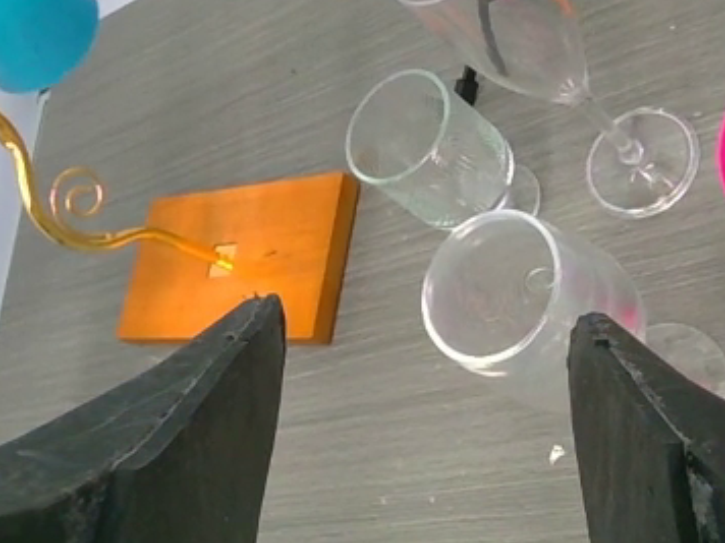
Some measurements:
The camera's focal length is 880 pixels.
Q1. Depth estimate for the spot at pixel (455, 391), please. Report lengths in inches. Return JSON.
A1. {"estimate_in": 20.6}

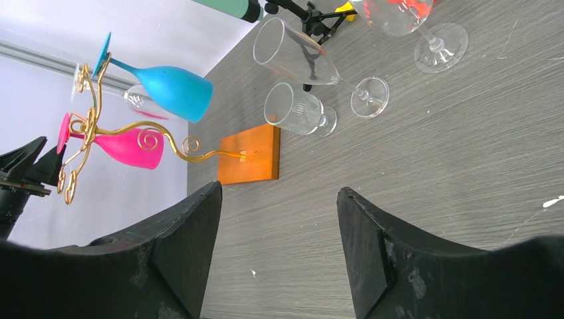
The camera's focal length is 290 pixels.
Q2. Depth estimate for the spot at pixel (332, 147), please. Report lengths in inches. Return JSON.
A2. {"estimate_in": 19.5}

